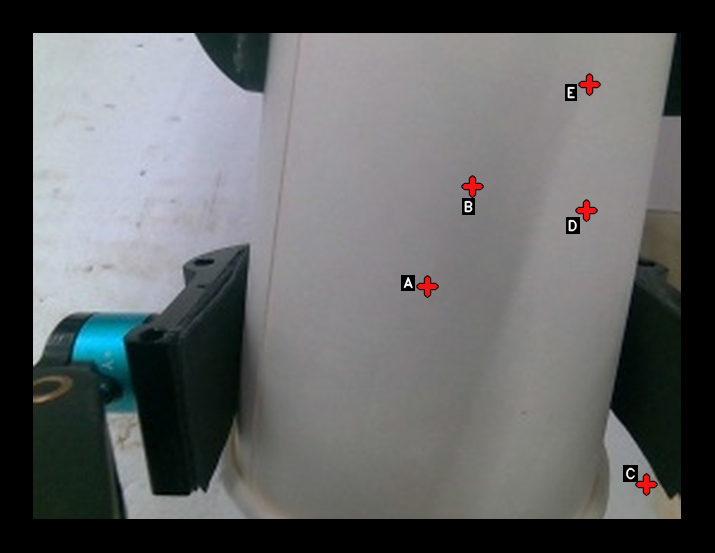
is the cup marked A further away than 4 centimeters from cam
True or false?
true

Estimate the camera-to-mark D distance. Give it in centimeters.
6.8

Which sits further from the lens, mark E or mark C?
mark C

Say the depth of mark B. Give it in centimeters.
6.5

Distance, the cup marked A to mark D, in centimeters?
2.4

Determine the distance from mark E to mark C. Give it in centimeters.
15.2

